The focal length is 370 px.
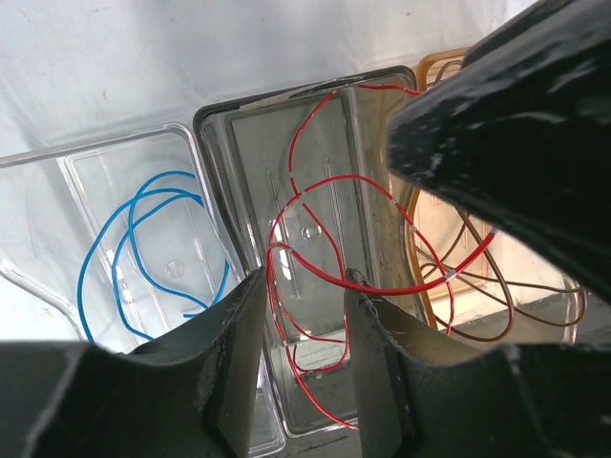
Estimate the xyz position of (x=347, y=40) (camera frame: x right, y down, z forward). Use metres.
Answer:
(0.019, -0.094, 0.183)

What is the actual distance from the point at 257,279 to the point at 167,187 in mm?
89

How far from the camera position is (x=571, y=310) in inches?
11.01

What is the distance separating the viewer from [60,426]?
0.032m

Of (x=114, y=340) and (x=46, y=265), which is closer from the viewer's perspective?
(x=46, y=265)

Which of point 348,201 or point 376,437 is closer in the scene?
point 376,437

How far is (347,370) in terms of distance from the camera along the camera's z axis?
10.00 inches

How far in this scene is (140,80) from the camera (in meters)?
0.171

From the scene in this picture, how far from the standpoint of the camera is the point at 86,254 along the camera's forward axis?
0.630ft

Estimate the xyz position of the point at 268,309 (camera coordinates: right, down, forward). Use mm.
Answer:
(-24, 47, 225)

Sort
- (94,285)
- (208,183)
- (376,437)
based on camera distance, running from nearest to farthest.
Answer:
(376,437)
(208,183)
(94,285)

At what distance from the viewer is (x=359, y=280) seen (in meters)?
0.127

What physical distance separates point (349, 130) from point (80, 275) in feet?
0.531

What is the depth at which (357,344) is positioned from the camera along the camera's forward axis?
112mm

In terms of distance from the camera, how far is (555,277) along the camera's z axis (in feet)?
0.868

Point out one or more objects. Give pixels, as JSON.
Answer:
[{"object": "blue cable", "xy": [132, 239]}, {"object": "smoky tray", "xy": [212, 143]}, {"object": "dark brown cable", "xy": [510, 303]}, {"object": "red cable", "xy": [315, 191]}]

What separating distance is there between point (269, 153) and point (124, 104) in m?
0.072

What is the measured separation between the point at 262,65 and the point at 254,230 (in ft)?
0.277
